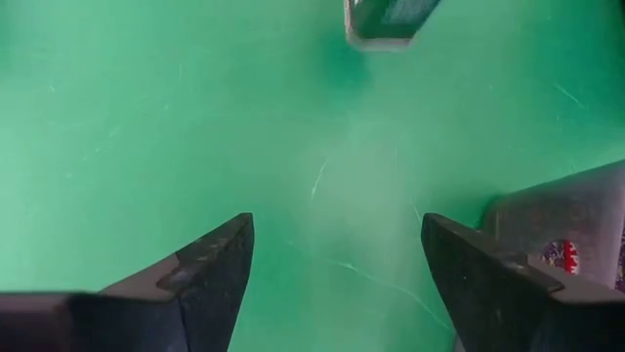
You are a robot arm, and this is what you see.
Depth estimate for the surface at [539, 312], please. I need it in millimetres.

roughly 60 mm

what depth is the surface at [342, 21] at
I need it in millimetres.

roughly 190 mm

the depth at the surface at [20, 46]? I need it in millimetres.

roughly 167 mm

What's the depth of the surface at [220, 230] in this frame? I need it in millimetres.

roughly 89 mm

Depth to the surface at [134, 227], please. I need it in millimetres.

roughly 160 mm

